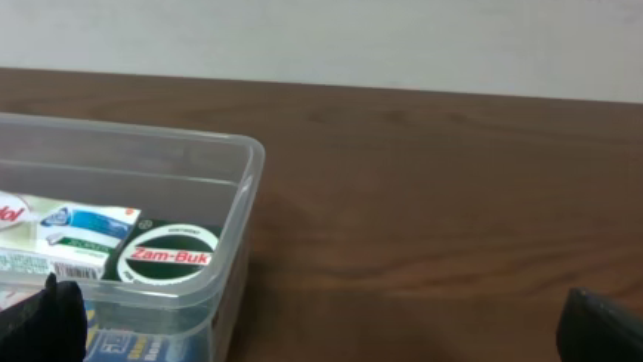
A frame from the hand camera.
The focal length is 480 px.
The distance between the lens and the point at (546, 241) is 384 mm.
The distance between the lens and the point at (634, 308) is 332 mm.
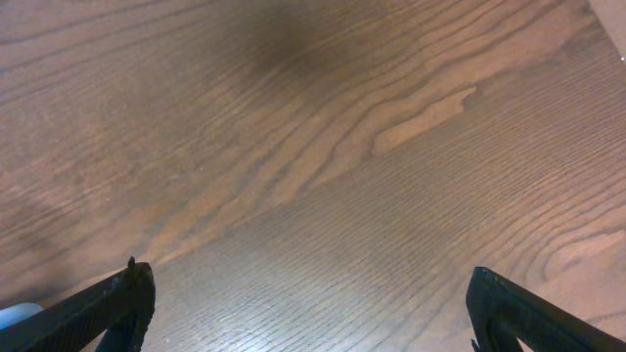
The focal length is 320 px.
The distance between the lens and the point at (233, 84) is 298 mm.
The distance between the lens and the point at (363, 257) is 293 mm.
